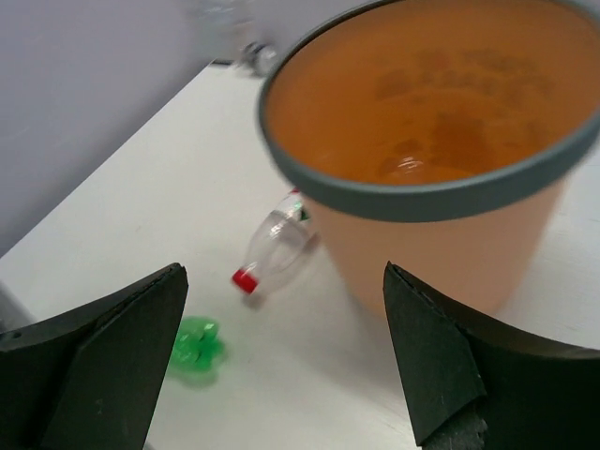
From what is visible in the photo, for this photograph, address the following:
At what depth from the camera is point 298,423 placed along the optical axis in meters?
0.37

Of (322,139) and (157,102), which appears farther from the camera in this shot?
(157,102)

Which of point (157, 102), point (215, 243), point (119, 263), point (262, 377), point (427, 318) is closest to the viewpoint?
point (427, 318)

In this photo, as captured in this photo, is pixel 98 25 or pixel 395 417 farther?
pixel 98 25

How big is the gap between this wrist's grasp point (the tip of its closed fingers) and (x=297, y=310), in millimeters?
308

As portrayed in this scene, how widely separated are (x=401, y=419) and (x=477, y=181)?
10.34 inches

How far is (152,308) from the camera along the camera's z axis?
0.376 feet

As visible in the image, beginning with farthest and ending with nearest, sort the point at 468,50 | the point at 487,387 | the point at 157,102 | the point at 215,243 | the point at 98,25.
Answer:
the point at 157,102 > the point at 98,25 > the point at 215,243 > the point at 468,50 > the point at 487,387

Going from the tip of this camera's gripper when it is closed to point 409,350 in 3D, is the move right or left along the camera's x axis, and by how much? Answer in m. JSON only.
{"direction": "right", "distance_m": 0.040}

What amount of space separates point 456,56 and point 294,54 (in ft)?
0.52

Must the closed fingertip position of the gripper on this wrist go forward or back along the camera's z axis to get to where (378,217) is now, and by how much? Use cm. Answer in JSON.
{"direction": "forward", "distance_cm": 6.1}

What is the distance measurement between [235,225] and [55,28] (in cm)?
53.9

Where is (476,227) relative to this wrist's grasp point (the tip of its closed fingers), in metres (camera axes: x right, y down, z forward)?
(0.113, -0.019, 0.071)

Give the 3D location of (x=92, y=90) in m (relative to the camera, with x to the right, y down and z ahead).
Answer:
(-0.441, -0.297, 0.771)

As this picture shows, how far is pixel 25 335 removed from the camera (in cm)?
7.6

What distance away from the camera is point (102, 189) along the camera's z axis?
2.393 feet

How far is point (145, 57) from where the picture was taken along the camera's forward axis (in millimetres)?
837

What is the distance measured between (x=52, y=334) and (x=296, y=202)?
40.7 cm

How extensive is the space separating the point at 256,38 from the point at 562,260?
740 mm

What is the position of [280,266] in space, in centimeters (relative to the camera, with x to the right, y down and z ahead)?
(-2.6, 4.8, 48.9)

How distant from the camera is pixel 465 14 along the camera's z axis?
318mm

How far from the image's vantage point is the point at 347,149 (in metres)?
0.41

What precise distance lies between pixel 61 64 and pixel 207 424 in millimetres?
724

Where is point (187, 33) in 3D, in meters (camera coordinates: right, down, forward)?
(-0.279, -0.486, 0.896)

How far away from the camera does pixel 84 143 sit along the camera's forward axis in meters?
0.79

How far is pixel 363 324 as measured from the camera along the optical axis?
1.354ft

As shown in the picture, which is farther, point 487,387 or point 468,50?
point 468,50
